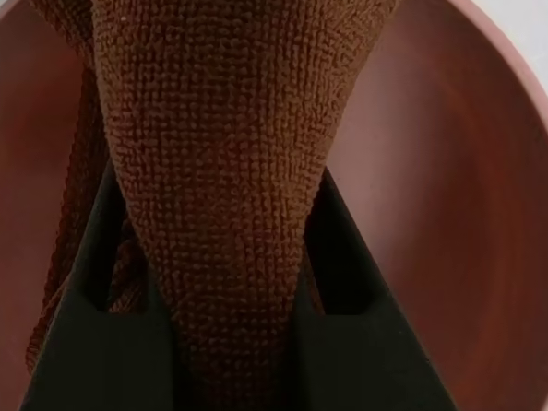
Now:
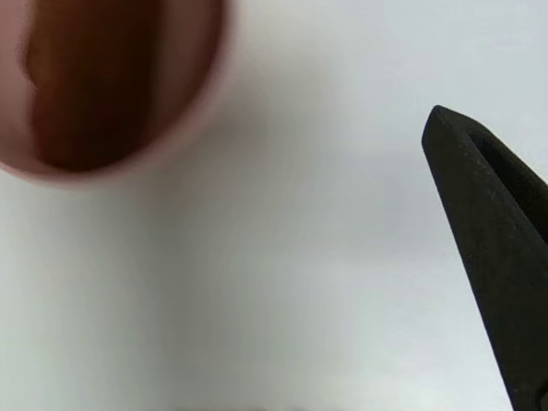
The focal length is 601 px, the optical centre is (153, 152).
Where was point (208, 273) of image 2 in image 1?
out of view
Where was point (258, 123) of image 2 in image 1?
hidden
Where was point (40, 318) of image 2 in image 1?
out of view
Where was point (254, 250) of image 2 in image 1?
out of view
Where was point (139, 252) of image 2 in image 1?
out of view
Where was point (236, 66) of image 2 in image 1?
hidden
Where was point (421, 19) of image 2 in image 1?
out of view
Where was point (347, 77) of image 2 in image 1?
out of view
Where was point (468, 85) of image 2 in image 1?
out of view
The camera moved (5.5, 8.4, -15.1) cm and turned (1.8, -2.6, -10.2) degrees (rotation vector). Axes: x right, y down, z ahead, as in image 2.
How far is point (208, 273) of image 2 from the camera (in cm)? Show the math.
Same point in image 1: out of view, so can't triangulate
Estimated depth ≈ 31.8 cm
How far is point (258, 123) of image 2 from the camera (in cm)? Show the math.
Same point in image 1: hidden, so can't triangulate
Estimated depth ≈ 32.5 cm
